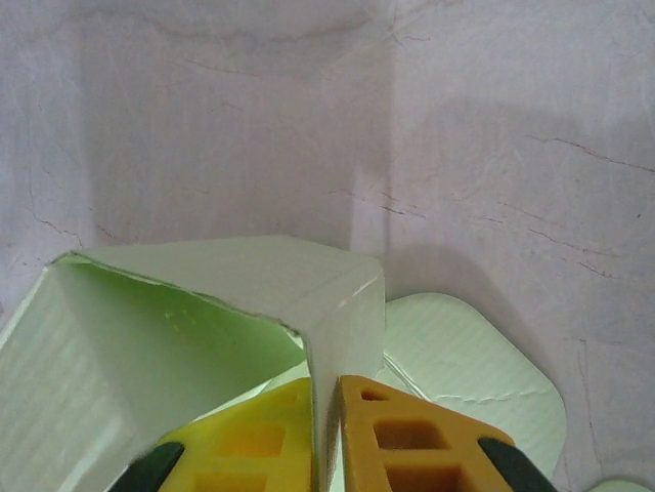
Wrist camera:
Operator: Find the distance between the surface at <609, 210> and the camera.
Robot: Around 13.4 cm
Operator: Compare the depth of the surface at <119, 153> and the surface at <558, 98>. Which is farther?
Robot: The surface at <119, 153>
Operator: Is the camera more than 7 cm away from the surface at <424, 134>? Yes or no?
Robot: Yes
Operator: Estimate the camera's range to the surface at <291, 63>.
Robot: Around 17.2 cm
Operator: How far away from the viewer does the surface at <212, 233> sit?
Robot: Around 18.8 cm
Operator: please estimate depth for the surface at <175, 136>
Robot: Around 19.4 cm
Operator: I'd like to know the distance between the surface at <175, 136> and the surface at <212, 233>.
Robot: Around 5.1 cm
